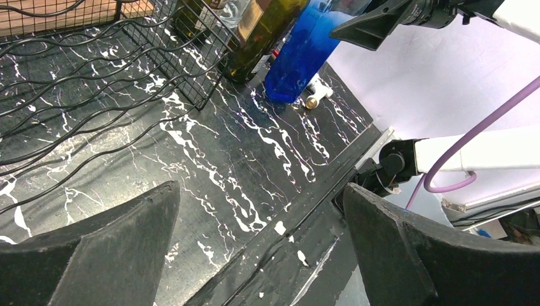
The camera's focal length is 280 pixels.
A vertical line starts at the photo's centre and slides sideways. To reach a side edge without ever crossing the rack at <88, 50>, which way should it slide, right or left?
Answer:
Right
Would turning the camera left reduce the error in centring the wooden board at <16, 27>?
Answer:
Yes
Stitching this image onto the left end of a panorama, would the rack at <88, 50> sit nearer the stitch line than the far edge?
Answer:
No
